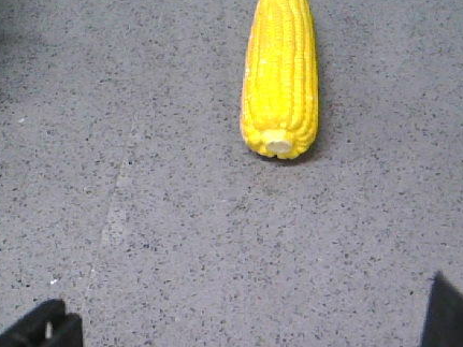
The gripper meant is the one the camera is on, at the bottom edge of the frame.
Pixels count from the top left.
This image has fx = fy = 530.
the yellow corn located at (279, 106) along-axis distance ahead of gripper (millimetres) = 229
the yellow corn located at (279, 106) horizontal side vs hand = right
